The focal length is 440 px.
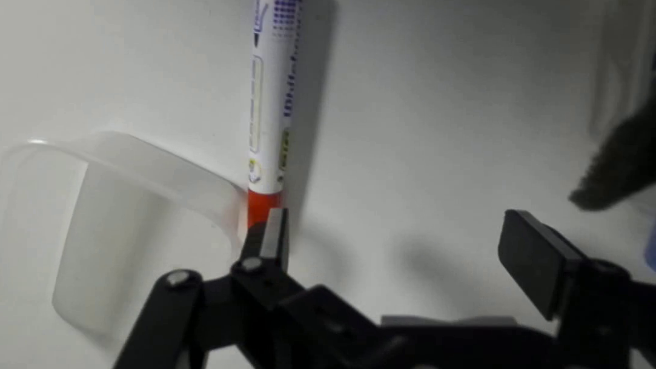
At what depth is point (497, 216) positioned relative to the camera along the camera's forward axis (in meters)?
0.237

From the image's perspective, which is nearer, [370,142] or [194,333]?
[194,333]

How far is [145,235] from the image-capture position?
0.821ft

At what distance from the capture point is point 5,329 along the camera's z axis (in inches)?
11.18

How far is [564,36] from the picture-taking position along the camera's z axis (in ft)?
0.644

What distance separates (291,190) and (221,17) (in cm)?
9.1

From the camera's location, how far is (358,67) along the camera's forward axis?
20.6 centimetres

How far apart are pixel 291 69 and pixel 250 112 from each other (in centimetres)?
3.0

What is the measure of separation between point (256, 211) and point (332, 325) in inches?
5.84

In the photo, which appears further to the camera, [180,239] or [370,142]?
[180,239]

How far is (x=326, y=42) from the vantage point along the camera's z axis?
0.201m

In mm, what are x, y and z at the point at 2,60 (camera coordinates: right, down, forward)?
(-156, -60, 210)

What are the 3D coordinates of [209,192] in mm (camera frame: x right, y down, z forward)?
(-63, 4, 236)

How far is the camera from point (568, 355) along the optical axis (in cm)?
8.2

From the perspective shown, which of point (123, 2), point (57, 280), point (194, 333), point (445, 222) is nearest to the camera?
point (194, 333)

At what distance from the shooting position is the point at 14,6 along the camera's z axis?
199 mm

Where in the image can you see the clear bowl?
[106, 242]

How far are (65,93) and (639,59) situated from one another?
26.3 centimetres
